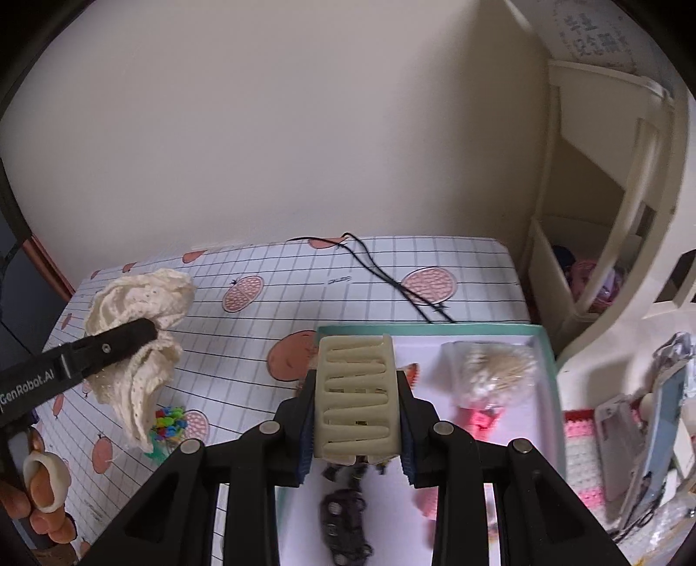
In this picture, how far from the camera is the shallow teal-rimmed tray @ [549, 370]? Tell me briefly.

Maybe 7.7 inches.

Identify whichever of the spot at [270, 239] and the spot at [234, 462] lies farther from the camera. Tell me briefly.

The spot at [270, 239] is the more distant one.

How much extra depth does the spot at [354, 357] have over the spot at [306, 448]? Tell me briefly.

The spot at [354, 357] is farther by 1.2 inches.

